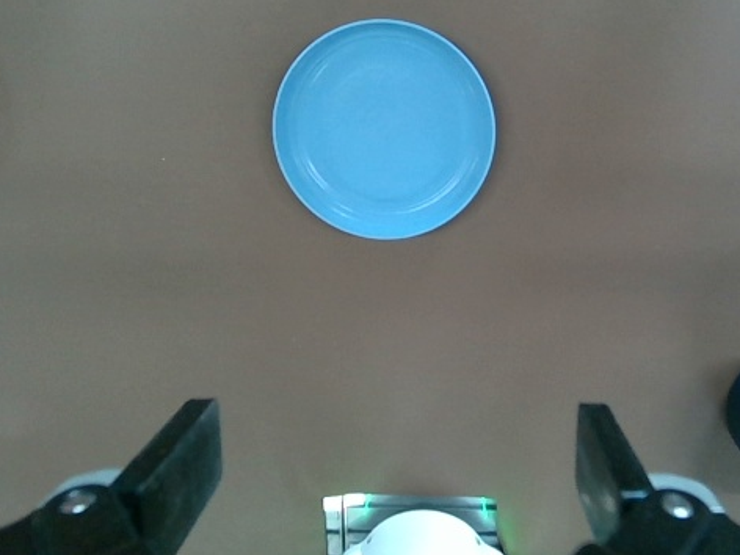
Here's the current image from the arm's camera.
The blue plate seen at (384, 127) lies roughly 42.1 centimeters from the fingertips.
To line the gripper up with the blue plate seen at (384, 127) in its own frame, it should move 4.1 centimeters left and 7.7 centimeters up.
